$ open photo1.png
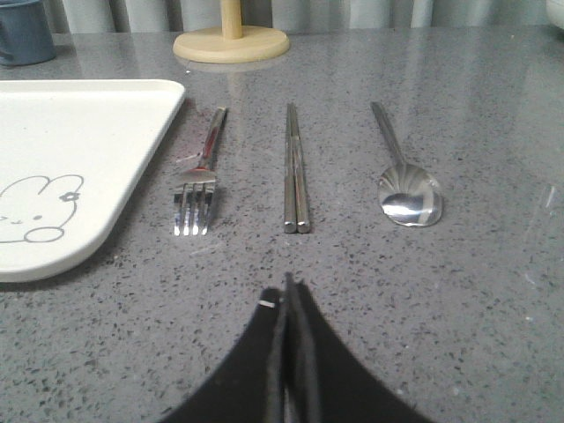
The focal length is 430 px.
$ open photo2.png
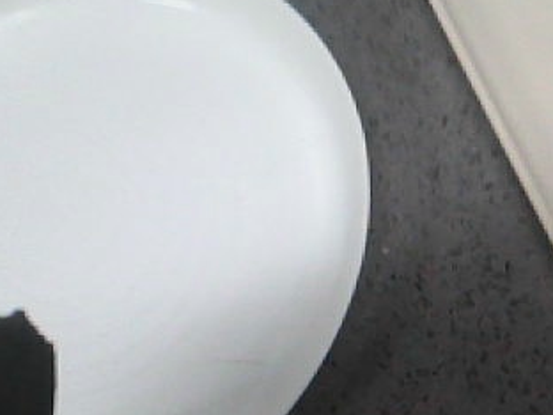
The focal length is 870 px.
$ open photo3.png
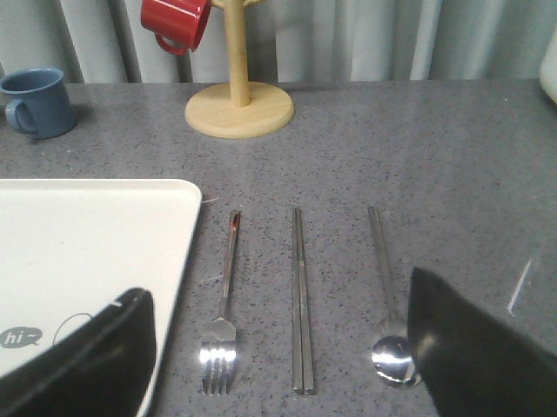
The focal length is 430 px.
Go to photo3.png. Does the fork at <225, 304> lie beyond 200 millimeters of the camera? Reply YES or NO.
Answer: YES
